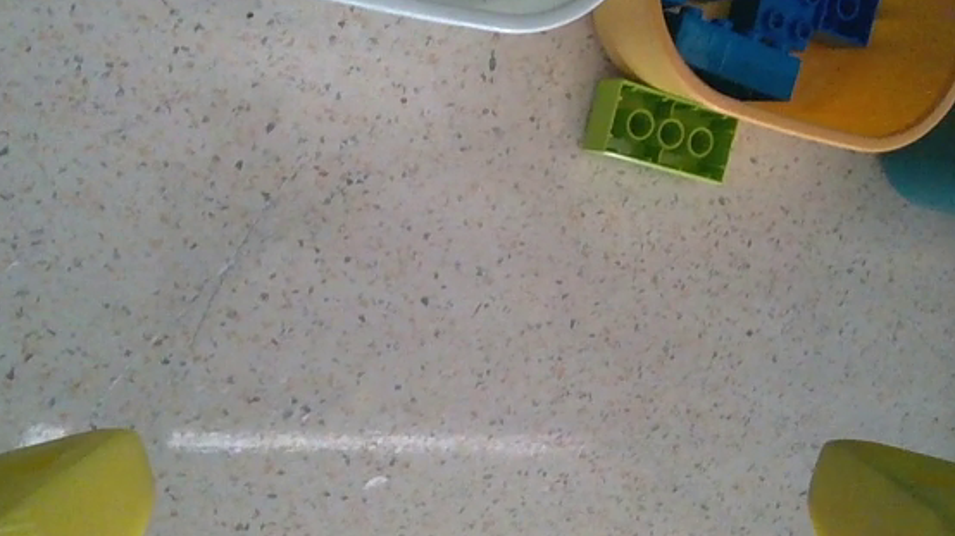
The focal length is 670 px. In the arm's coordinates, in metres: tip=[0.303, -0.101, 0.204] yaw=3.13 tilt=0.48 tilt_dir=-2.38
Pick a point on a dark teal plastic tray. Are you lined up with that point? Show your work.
Dark teal plastic tray: pixel (952, 183)
Where the gripper would land: (315, 245)
Gap right in the image ~ 0.284 m
Gap up in the image ~ 0.023 m
Image right, in the arm's axes = (cos(yaw), sin(yaw)) = (cos(3.13), sin(3.13)) = (-1.000, 0.012)
Image up, in the arm's axes = (-sin(yaw), cos(yaw)) = (-0.012, -1.000)
Move = gap right * image right + gap up * image up = 0.284 * (-1.000, 0.012) + 0.023 * (-0.012, -1.000) = (-0.284, -0.020) m
New position = tip + move = (0.303, -0.101) + (-0.284, -0.020) = (0.019, -0.121) m
Length of the move = sqrt((-0.284)**2 + (-0.020)**2) = 0.285 m
Lined up (within 0.02 m)? 0.285 >= 0.02, so no
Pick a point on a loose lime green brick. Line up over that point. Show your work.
Loose lime green brick: pixel (661, 130)
Where the gripper would land: (315, 245)
Gap right in the image ~ 0.145 m
Gap up in the image ~ 0.047 m
Image right, in the arm's axes = (cos(yaw), sin(yaw)) = (cos(3.13), sin(3.13)) = (-1.000, 0.012)
Image up, in the arm's axes = (-sin(yaw), cos(yaw)) = (-0.012, -1.000)
Move = gap right * image right + gap up * image up = 0.145 * (-1.000, 0.012) + 0.047 * (-0.012, -1.000) = (-0.146, -0.045) m
New position = tip + move = (0.303, -0.101) + (-0.146, -0.045) = (0.157, -0.146) m
Length of the move = sqrt((-0.146)**2 + (-0.045)**2) = 0.153 m
Lined up before moving (within 0.02 m)? 0.153 >= 0.02, so no
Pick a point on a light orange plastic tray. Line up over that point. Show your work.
Light orange plastic tray: pixel (883, 105)
Where the gripper would land: (315, 245)
Gap right in the image ~ 0.243 m
Gap up in the image ~ 0.059 m
Image right, in the arm's axes = (cos(yaw), sin(yaw)) = (cos(3.13), sin(3.13)) = (-1.000, 0.012)
Image up, in the arm's axes = (-sin(yaw), cos(yaw)) = (-0.012, -1.000)
Move = gap right * image right + gap up * image up = 0.243 * (-1.000, 0.012) + 0.059 * (-0.012, -1.000) = (-0.244, -0.056) m
New position = tip + move = (0.303, -0.101) + (-0.244, -0.056) = (0.059, -0.157) m
Length of the move = sqrt((-0.244)**2 + (-0.056)**2) = 0.250 m
Lined up before moving (within 0.02 m)? 0.250 >= 0.02, so no
